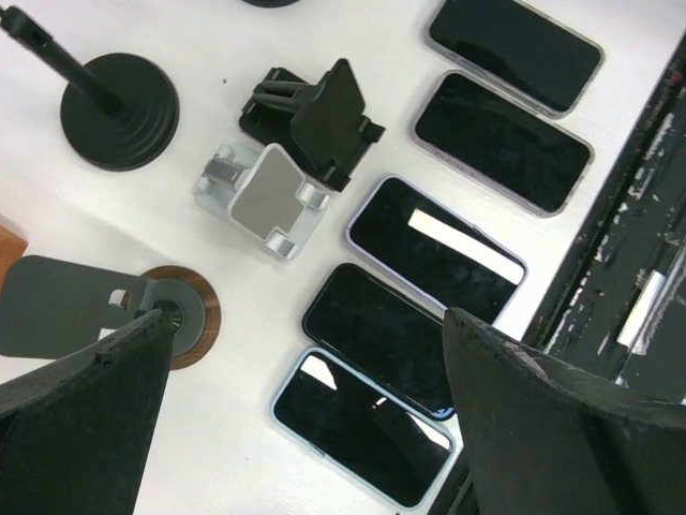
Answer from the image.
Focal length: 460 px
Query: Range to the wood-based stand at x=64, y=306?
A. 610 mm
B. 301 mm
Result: B
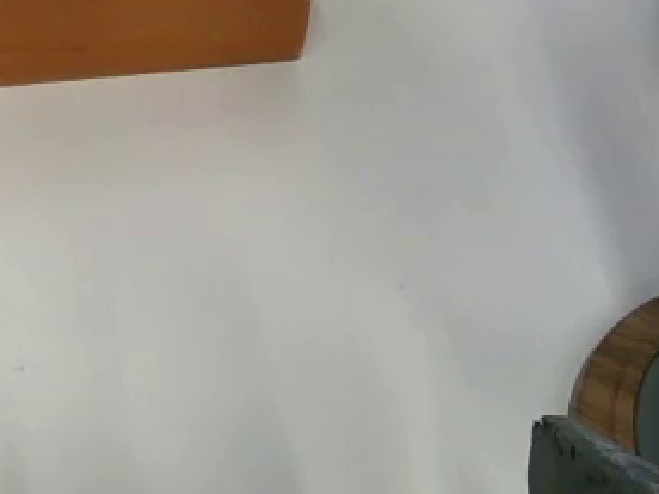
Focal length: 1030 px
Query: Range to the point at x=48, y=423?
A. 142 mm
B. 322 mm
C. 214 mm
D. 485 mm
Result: C
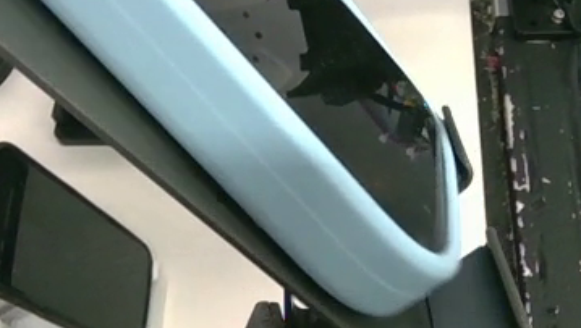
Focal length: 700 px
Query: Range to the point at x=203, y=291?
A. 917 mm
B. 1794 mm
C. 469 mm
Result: C
